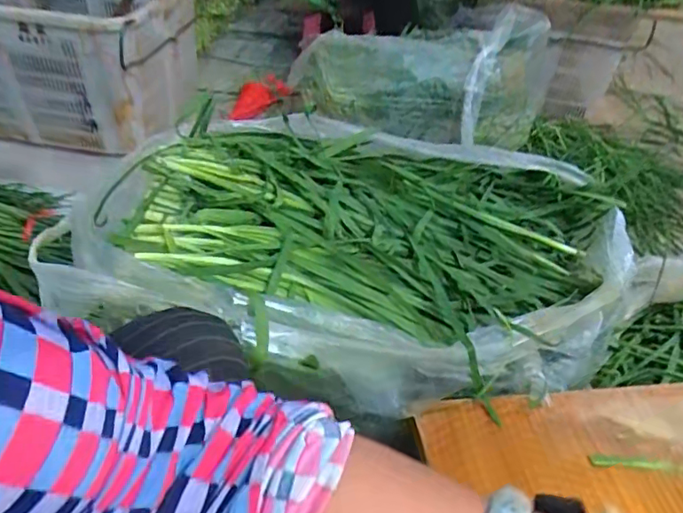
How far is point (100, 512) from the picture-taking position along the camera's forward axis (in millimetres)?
195

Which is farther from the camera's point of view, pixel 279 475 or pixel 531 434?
pixel 531 434

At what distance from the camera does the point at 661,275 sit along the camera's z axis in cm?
81.3

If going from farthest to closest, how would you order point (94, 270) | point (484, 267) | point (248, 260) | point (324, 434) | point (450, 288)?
point (484, 267) → point (450, 288) → point (248, 260) → point (94, 270) → point (324, 434)

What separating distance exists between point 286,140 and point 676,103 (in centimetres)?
160.8

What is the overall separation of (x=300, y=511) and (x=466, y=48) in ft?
3.647

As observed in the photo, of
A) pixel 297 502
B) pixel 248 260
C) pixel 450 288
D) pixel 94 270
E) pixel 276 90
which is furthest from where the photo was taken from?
pixel 276 90

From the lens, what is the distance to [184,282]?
1.440 ft

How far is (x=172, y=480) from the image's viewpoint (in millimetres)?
213

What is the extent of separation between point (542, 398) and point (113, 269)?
40.4 centimetres

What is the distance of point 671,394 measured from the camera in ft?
1.756

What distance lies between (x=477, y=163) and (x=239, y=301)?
1.306 ft

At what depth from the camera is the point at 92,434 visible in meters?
0.190

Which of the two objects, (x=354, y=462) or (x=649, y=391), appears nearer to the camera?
(x=354, y=462)

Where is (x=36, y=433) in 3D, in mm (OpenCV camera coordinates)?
(-100, 58, 175)

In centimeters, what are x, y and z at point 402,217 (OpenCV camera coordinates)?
(7.2, -4.7, 63.7)

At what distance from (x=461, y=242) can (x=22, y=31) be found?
1320 mm

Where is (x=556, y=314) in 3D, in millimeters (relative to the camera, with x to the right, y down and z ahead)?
(231, 62, 575)

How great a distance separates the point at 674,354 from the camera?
0.759 m

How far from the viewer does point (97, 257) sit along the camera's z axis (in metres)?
0.460

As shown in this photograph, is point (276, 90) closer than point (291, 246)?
No

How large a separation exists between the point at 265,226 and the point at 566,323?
0.332 m

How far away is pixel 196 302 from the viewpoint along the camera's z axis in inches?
16.63
